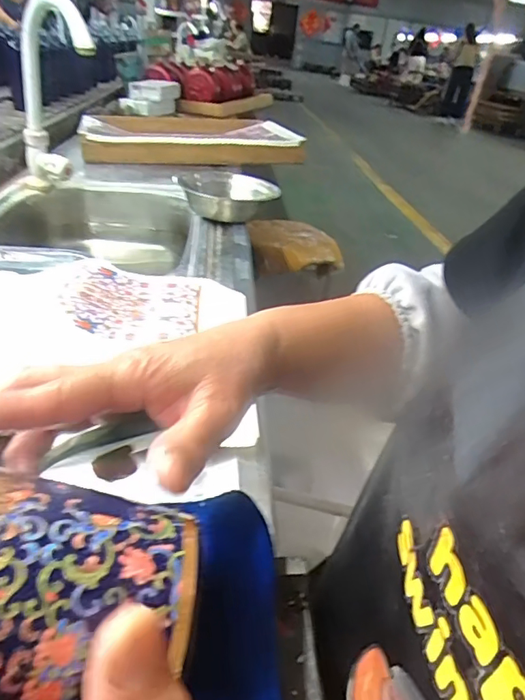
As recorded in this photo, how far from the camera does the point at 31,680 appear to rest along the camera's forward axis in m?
0.143

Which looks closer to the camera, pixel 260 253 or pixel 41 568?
pixel 41 568

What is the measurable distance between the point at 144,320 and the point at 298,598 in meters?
0.331

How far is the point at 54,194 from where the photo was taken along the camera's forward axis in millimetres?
941

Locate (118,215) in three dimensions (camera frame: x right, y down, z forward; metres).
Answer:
(-0.282, -0.265, 1.008)

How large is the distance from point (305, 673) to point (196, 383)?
140mm

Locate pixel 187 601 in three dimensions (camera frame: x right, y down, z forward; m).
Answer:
(-0.024, 0.081, 0.165)

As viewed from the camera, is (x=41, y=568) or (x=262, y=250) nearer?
(x=41, y=568)

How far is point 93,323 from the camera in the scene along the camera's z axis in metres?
0.485

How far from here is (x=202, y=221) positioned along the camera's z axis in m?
0.799

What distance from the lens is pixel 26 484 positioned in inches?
6.99

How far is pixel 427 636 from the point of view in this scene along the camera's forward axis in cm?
18.1

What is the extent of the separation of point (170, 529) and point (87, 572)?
0.032m

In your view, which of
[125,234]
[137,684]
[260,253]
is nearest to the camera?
[137,684]

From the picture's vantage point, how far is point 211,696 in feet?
0.625

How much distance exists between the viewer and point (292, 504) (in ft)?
2.904

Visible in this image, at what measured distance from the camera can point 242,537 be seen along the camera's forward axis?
0.783 feet

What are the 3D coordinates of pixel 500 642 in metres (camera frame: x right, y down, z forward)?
(0.066, 0.081, 0.142)

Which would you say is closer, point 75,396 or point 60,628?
point 60,628

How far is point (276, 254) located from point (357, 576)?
124.2 cm

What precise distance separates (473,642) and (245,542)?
11.0cm

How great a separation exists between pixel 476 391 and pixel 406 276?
0.538 ft

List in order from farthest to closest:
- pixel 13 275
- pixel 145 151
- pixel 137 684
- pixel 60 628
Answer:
pixel 145 151 → pixel 13 275 → pixel 60 628 → pixel 137 684
